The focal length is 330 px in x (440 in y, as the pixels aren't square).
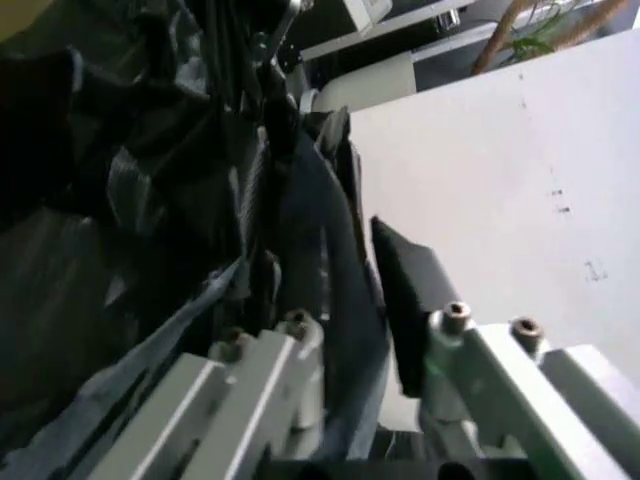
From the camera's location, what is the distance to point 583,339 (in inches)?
18.26

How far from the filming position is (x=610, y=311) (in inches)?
18.46

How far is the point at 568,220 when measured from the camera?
0.55 m

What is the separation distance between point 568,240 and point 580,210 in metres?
0.05

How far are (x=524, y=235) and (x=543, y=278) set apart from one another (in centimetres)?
6.6

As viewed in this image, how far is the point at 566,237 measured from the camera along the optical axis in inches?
21.01

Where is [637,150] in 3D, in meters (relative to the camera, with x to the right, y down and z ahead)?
(0.558, -0.120, 0.558)

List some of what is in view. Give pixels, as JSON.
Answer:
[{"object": "bag", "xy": [330, 301]}]

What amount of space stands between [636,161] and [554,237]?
0.18 m

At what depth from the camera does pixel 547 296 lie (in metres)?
0.50

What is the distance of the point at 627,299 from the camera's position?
1.536ft

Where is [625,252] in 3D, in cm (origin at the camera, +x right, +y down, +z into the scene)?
(47.8, 1.1, 49.6)

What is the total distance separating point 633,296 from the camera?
468mm

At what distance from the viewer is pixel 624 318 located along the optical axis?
0.46 m
